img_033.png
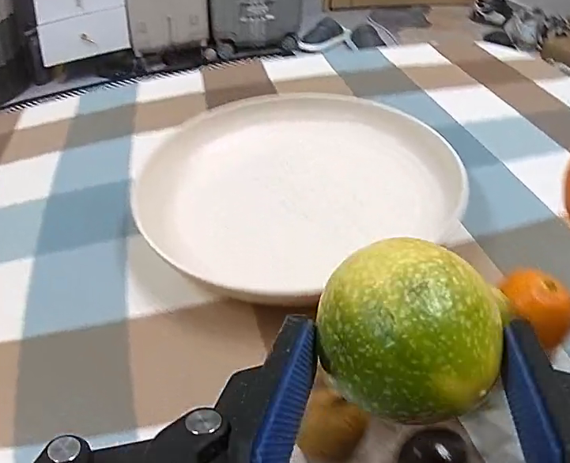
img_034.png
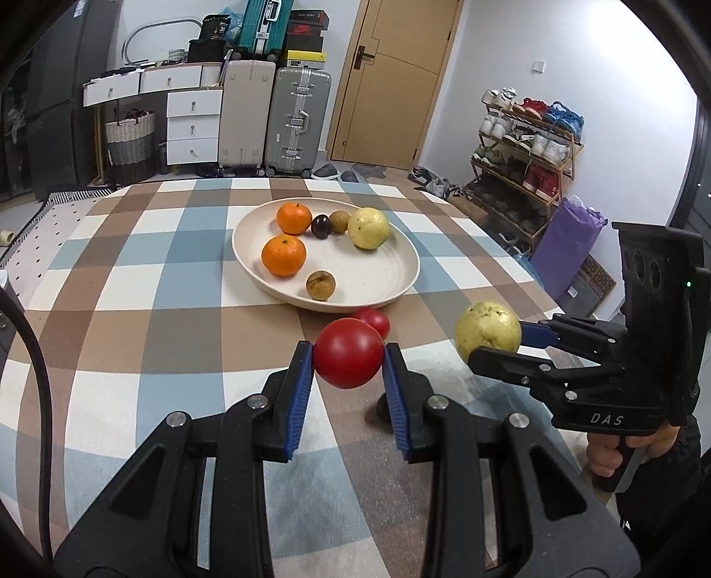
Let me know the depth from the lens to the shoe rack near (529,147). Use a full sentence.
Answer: The shoe rack near (529,147) sits 55.4 in from the camera.
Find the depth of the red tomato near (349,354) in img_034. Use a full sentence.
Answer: The z-distance from the camera to the red tomato near (349,354) in img_034 is 4.3 in.
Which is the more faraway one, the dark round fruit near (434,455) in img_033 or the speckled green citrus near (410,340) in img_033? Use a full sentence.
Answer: When the dark round fruit near (434,455) in img_033 and the speckled green citrus near (410,340) in img_033 are compared by camera distance, the farther is the dark round fruit.
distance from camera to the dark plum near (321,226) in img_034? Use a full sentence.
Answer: Seen from the camera, the dark plum near (321,226) in img_034 lies at a depth of 15.1 in.
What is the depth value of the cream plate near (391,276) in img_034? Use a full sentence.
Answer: The camera is separated from the cream plate near (391,276) in img_034 by 14.2 in.
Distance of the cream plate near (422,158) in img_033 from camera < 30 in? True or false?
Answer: True
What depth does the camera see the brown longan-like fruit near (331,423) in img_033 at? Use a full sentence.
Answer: Judging by eye, the brown longan-like fruit near (331,423) in img_033 is 7.9 in from the camera.
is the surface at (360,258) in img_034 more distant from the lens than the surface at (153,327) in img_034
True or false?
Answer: True
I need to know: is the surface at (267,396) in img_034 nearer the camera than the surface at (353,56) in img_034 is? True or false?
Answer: True
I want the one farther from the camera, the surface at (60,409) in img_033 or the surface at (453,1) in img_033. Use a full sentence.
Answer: Between the surface at (60,409) in img_033 and the surface at (453,1) in img_033, the one lying at greater depth is the surface at (453,1) in img_033.
